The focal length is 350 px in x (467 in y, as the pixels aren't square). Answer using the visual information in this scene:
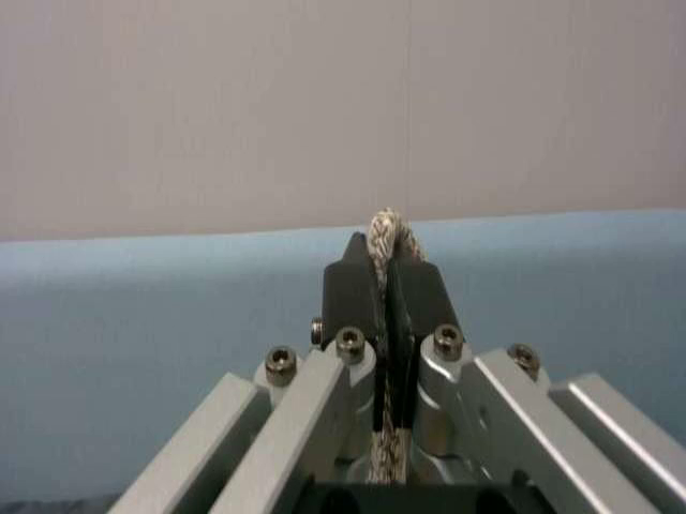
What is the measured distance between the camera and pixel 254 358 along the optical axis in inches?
26.37

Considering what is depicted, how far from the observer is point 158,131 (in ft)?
2.32

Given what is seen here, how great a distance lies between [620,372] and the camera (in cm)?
66.8

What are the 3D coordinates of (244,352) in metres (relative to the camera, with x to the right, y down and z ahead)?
(-0.182, 0.135, 0.670)

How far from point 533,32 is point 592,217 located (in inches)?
11.65

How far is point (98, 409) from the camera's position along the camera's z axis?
2.302 ft

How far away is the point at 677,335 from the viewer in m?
0.65

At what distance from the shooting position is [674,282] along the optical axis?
62.8cm

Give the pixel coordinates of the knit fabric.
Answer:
(386, 241)

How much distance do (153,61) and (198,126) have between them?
0.12 metres

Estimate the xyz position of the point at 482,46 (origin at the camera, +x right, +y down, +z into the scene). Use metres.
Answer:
(0.284, -0.315, 0.678)

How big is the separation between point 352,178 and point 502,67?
0.34 m

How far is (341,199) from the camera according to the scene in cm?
75.4

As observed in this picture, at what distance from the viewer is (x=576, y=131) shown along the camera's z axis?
0.71 metres

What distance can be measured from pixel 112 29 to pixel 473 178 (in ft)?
2.48
